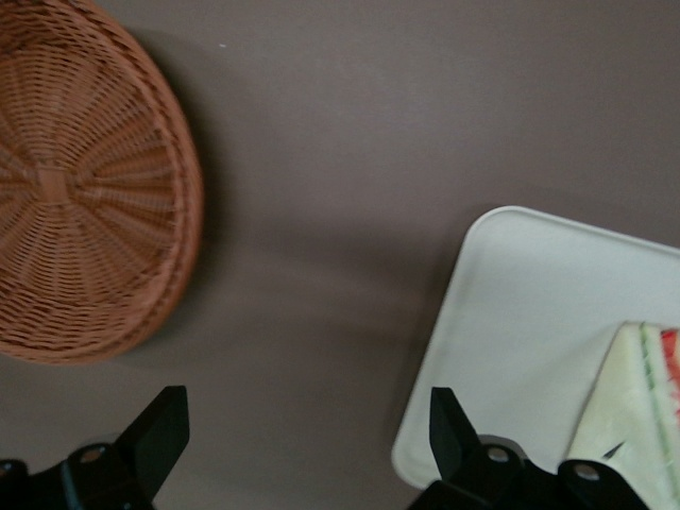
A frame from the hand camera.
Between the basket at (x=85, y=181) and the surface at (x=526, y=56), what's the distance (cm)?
about 36.1 centimetres
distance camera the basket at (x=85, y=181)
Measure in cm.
about 34.4 centimetres
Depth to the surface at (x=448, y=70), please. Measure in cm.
about 30.5 centimetres
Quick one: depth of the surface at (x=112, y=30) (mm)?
about 272 millimetres
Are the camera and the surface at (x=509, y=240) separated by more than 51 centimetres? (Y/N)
N
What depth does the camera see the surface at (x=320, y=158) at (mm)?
about 330 millimetres
